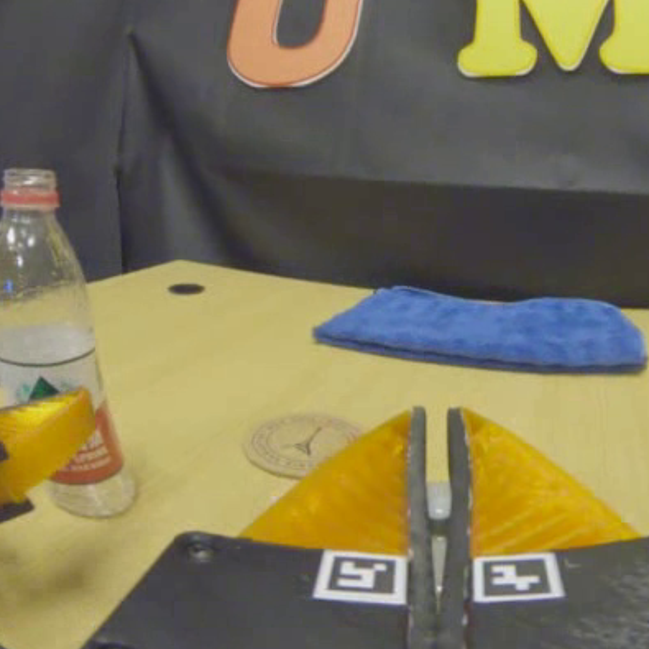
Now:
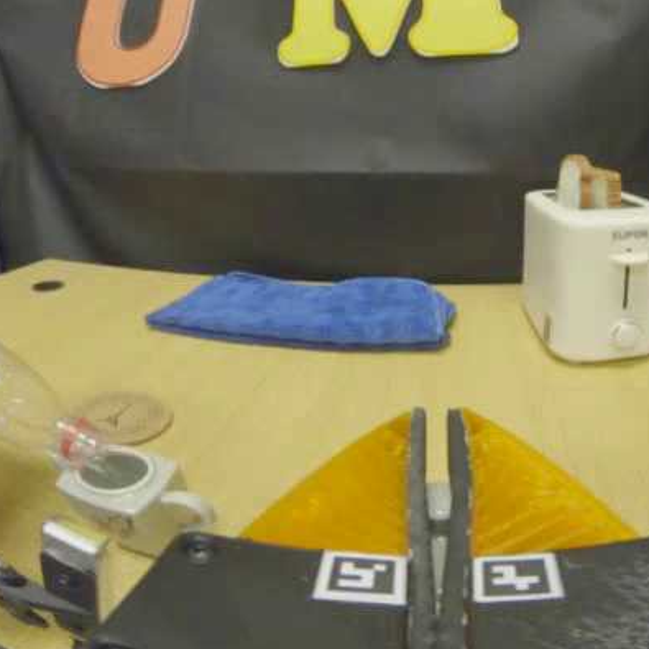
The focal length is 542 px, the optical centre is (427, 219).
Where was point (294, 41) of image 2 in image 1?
[476, 50]
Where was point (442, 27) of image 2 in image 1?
[635, 44]
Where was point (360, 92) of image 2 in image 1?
[544, 106]
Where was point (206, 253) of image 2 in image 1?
[366, 264]
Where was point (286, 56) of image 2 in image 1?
[467, 65]
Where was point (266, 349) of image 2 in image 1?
[457, 367]
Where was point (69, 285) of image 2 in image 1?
[212, 289]
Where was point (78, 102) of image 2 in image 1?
[227, 100]
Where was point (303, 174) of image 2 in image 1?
[483, 187]
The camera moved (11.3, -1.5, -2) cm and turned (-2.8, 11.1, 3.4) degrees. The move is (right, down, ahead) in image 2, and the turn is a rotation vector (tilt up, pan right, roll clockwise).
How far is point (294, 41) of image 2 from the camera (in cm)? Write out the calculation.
In image 1: (476, 50)
Lens distortion: too large to triangulate
Estimated depth ≈ 78.6 cm
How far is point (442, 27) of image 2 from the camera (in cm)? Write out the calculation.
In image 1: (635, 44)
Lens distortion: too large to triangulate
Estimated depth ≈ 71.7 cm
